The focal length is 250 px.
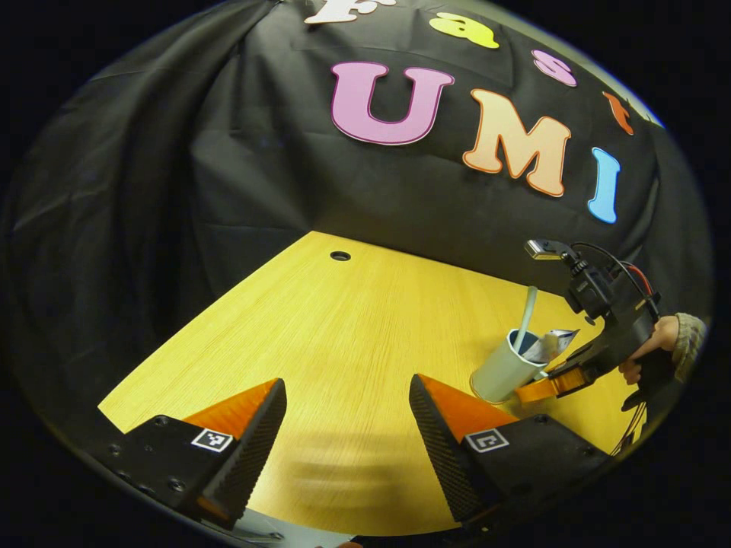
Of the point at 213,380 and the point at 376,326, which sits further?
the point at 376,326

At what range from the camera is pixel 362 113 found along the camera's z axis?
504 millimetres

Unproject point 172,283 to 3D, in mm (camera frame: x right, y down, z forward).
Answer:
(-566, 27, 553)

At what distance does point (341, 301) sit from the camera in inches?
17.14

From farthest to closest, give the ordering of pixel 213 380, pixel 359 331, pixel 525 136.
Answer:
pixel 525 136, pixel 359 331, pixel 213 380

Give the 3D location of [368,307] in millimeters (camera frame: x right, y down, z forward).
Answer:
(5, 69, 433)

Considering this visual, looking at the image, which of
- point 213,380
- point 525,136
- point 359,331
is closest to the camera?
point 213,380

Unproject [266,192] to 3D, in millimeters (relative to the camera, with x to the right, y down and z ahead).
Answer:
(-277, -263, 614)

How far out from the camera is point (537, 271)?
654 millimetres

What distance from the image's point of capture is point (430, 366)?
1.090 feet

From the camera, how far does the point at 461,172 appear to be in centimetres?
55.6

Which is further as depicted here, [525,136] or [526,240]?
[526,240]

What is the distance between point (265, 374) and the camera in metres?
0.26

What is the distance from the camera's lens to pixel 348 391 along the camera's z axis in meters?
0.27

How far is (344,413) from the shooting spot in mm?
235

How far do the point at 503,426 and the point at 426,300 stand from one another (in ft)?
1.43

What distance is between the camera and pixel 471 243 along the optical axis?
0.66m

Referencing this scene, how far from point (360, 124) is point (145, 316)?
819mm

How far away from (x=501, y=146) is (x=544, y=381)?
24.34 inches

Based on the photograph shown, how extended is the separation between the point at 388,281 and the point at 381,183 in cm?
30.2

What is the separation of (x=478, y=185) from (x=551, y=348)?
20.28 inches

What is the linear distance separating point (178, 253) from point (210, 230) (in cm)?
13.1

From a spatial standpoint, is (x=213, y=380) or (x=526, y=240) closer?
(x=213, y=380)
